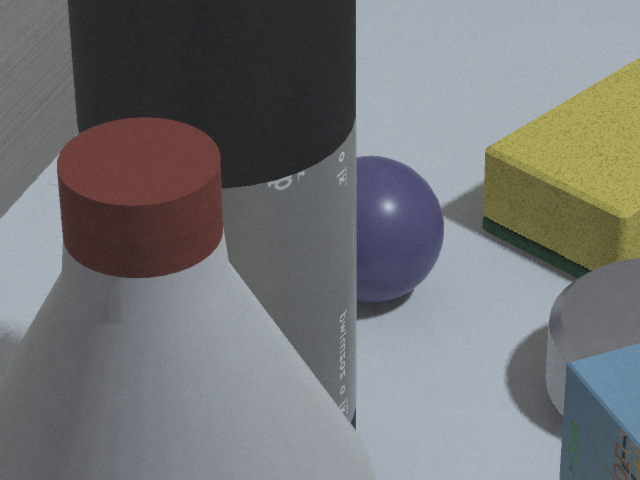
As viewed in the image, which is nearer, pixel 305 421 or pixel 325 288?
pixel 305 421

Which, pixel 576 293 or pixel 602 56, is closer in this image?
pixel 576 293

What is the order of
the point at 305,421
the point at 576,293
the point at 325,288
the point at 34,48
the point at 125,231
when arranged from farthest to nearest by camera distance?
the point at 34,48 > the point at 576,293 > the point at 325,288 > the point at 305,421 > the point at 125,231

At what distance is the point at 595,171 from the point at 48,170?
23.7 cm

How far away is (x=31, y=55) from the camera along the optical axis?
123.8cm

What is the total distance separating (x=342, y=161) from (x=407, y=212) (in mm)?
162

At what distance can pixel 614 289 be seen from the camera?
0.872 m

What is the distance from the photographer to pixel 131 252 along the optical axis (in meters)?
0.427

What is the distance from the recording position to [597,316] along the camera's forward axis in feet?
2.815

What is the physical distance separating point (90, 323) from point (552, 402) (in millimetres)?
448

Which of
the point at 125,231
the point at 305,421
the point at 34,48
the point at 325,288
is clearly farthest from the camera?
the point at 34,48

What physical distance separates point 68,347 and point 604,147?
1.738 ft

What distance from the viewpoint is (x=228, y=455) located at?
44.2 centimetres

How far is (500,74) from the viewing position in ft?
3.509

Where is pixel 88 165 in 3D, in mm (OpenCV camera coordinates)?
(-42, -14, 433)

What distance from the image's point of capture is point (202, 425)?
44.0 cm

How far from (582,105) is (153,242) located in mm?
563

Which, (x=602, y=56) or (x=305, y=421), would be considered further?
(x=602, y=56)

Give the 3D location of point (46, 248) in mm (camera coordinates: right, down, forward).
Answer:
(-111, 3, 959)

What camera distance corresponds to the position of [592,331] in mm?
851

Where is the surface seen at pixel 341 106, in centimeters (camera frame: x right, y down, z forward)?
(0.7, -4.1, 72.3)

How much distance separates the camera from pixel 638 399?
2.324ft

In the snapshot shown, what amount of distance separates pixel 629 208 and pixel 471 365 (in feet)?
0.284
